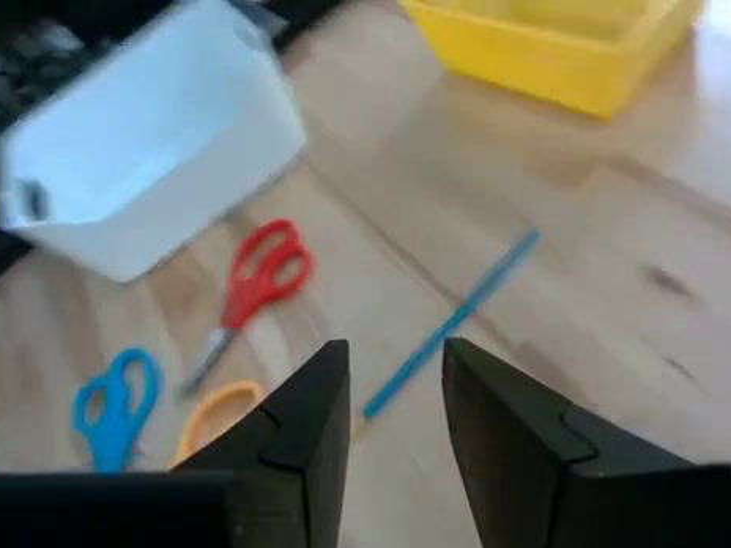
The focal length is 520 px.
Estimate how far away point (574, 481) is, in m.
0.06
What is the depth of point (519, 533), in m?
0.07
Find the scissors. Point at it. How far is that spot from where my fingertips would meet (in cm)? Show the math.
Where the fingertips would meet: at (406, 366), depth ≈ 10.9 cm
Scissors: at (112, 432), depth ≈ 29.1 cm
Ahead = object depth - fingertip depth = 29.1 - 10.9 = 18.2 cm
Right of the fingertips ≈ -15.0 cm
Down from the fingertips ≈ 6.9 cm
Straight-line distance = √(ahead² + right² + down²) = √(18.2² + (-15.0)² + 6.9²) = 24.6 cm
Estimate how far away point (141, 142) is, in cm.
41.9
